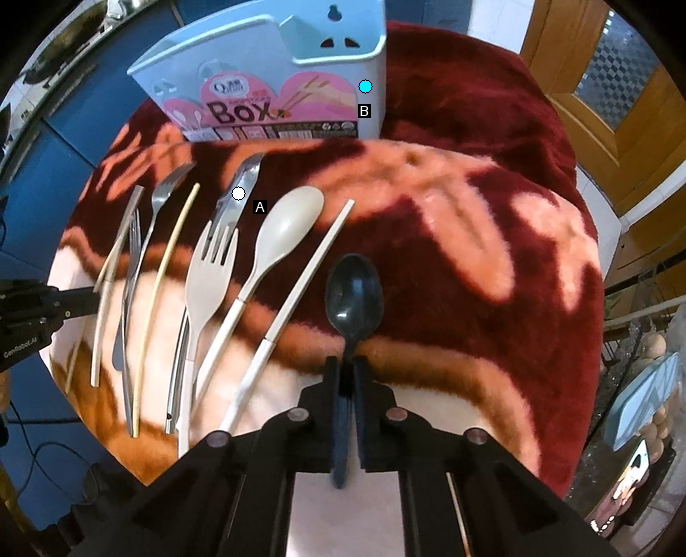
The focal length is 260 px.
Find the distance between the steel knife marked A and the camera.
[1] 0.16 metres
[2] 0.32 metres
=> [1] 0.16 metres
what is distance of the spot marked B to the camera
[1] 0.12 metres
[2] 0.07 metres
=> [1] 0.12 metres
